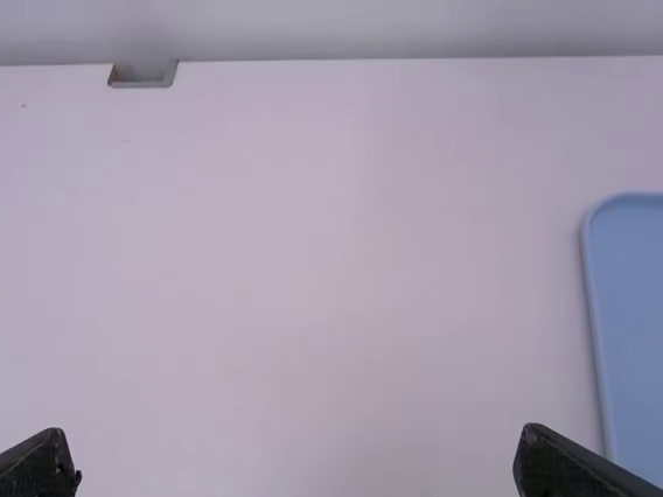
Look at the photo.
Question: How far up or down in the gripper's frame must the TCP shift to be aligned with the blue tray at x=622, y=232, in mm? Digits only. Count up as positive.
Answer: -28

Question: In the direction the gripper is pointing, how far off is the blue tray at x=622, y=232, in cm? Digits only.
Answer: 22.0

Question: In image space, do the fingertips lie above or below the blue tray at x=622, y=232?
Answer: below

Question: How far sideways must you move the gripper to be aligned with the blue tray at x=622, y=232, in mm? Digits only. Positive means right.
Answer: 221

